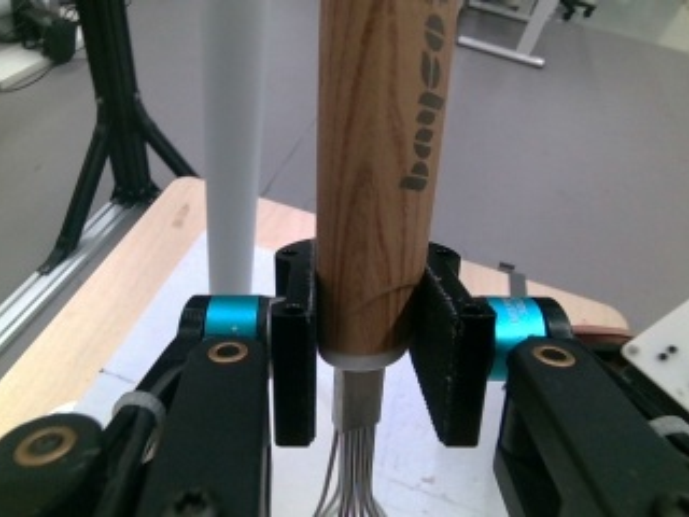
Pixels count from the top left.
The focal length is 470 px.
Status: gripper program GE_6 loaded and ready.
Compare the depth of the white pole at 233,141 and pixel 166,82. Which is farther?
pixel 166,82
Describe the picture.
A black gripper with blue-banded joints holds a wooden-handled utensil with metal wires pointing down over a light wooden table, with a white pole behind it and a grey floor beyond.
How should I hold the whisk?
Grip it firmly around its handle and keep the thin wires clear so they don't bend.
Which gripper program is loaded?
The loaded gripper program is GE_6.
